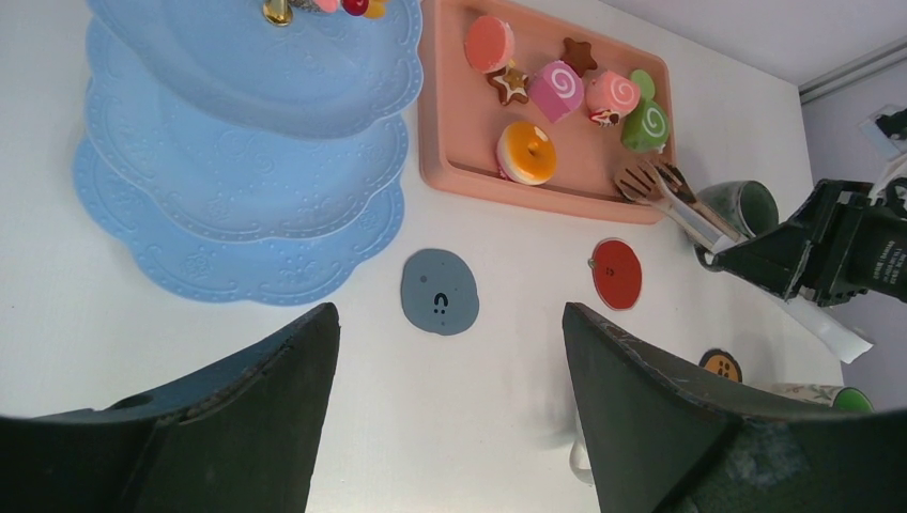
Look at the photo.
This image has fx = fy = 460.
| foreground pick, the red coaster at (615,266) vs the small blue-grey disc | the small blue-grey disc |
| gripper opening for the small blue-grey disc | 8.0 centimeters |
